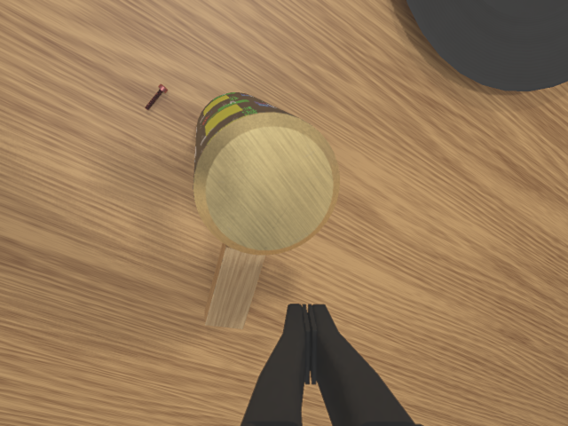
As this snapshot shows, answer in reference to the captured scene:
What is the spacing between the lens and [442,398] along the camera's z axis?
0.40 meters

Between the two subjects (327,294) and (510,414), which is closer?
(327,294)

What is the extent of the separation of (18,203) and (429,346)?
0.36 metres

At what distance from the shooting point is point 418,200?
0.30 meters

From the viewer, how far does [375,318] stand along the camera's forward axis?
1.098 ft

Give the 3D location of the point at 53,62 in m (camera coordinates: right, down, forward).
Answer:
(-0.134, -0.087, 0.214)

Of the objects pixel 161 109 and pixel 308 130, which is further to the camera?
pixel 161 109

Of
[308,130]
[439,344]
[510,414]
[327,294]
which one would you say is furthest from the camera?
[510,414]

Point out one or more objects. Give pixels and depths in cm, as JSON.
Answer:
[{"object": "block", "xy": [232, 287], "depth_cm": 27.0}, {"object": "bolt", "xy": [156, 96], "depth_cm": 22.8}, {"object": "can", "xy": [262, 176], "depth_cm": 12.5}]

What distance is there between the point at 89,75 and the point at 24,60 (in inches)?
1.33

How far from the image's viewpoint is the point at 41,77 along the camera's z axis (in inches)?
8.48

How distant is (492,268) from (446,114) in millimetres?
158

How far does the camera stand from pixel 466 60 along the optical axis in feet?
0.82

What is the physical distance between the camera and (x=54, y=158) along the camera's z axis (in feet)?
0.76

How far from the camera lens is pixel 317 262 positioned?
0.985 ft

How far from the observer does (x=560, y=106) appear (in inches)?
11.67

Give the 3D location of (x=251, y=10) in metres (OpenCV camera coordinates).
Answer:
(-0.020, -0.124, 0.226)

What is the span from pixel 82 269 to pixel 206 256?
0.09 metres
